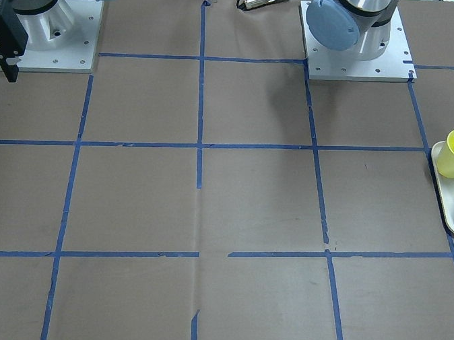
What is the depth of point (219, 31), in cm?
114.5
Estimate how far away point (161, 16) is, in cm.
115.7
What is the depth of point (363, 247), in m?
0.88
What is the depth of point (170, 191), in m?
0.91
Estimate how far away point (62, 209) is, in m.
0.89
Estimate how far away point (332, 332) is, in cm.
79.7
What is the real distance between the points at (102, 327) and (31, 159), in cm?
37.7
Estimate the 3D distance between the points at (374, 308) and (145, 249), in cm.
42.0
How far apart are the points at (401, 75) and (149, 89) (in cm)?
57.7
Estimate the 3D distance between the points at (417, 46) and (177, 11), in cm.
59.5
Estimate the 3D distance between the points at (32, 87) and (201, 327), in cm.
64.5
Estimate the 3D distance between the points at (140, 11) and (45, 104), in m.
0.34
